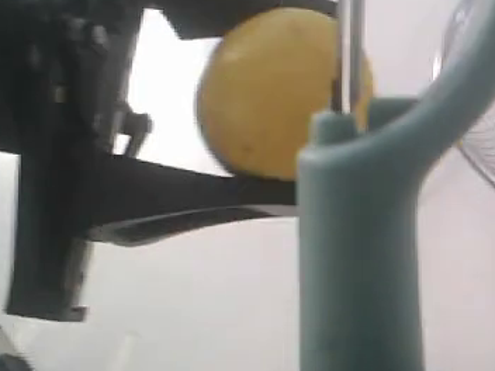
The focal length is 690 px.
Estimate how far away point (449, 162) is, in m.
0.453
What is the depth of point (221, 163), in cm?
23.7
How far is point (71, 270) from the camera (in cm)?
23.5
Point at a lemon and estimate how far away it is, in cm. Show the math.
Location: (270, 72)
Opposite edges: (249, 173), (281, 9)
Apparent size = sqrt((281 - 249)^2 + (173 - 9)^2) = 167 px
Physical size: about 5.4 cm
Depth = focal length * physical size / apparent size = 690 * 5.4 / 167 = 22.3 cm
